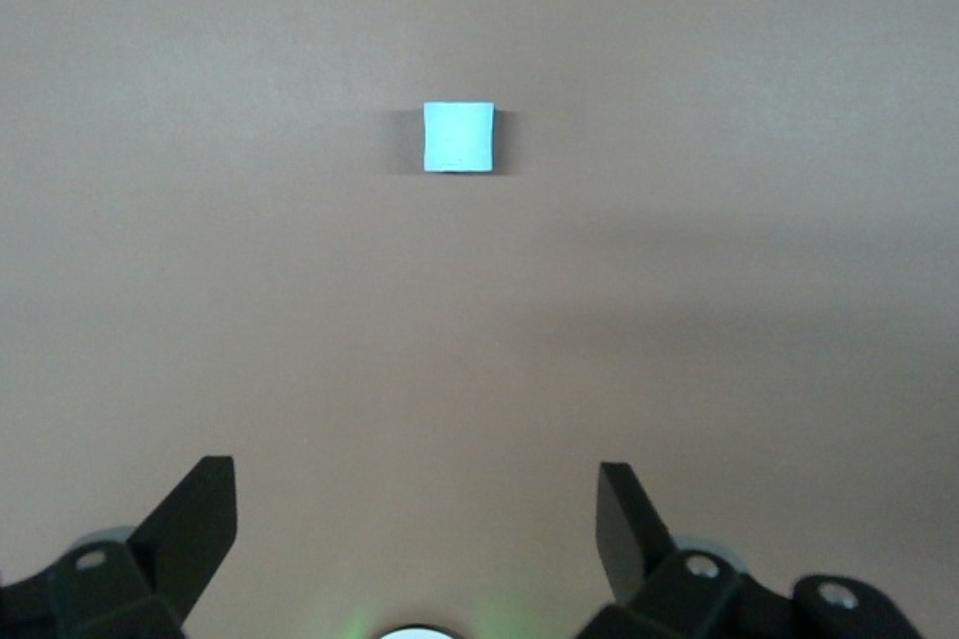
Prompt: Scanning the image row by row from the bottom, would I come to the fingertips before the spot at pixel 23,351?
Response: yes

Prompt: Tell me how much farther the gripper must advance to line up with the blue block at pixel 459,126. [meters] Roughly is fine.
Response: 0.39

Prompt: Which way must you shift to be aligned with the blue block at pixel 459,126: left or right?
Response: right

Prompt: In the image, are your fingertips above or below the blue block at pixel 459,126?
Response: below

